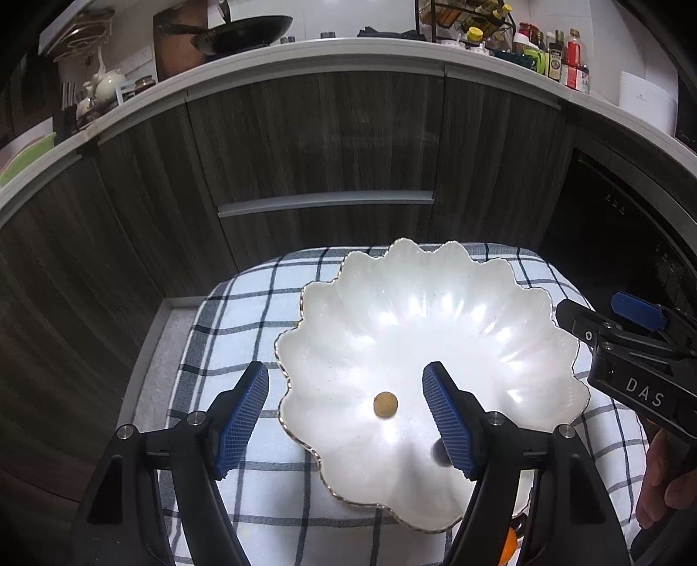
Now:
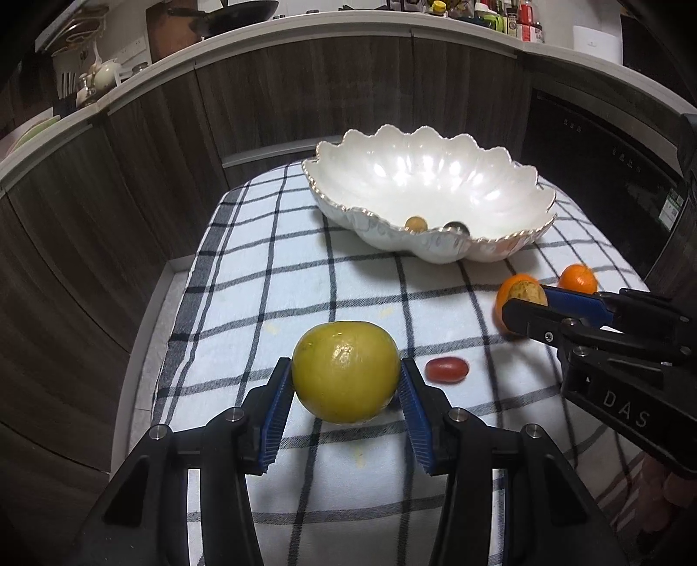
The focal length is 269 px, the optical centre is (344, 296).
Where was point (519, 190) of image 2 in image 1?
[551, 362]
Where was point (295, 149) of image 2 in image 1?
[297, 204]
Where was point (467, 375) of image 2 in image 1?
out of view
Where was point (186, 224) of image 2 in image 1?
[181, 267]
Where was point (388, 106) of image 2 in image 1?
[408, 160]
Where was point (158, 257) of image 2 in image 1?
[153, 295]
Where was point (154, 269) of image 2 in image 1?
[149, 309]
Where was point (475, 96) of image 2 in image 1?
[509, 151]
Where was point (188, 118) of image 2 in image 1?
[179, 158]
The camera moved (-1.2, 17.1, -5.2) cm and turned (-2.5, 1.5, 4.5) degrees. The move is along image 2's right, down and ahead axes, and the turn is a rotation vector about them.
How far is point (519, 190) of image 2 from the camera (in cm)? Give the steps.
Match in image 1: (551, 362)
Lens distortion: too large to triangulate
Depth by eye ≈ 26.1 cm
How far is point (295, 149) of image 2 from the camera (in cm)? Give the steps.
Match in image 1: (297, 204)
Lens distortion: too large to triangulate
Depth by eye ≈ 67.3 cm
